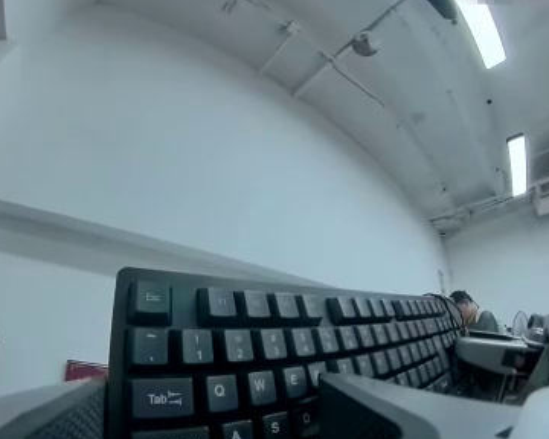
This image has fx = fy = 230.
How far is the keyboard at (229,363) from where the picture was taken, in cm? Number only.

8.7

Of point (19,197) and point (124,121), which has the smaller depth?

point (19,197)

Judge whether point (279,435) lies more than 20 cm away from the camera. Write 1 for yes and 0 for no.

0

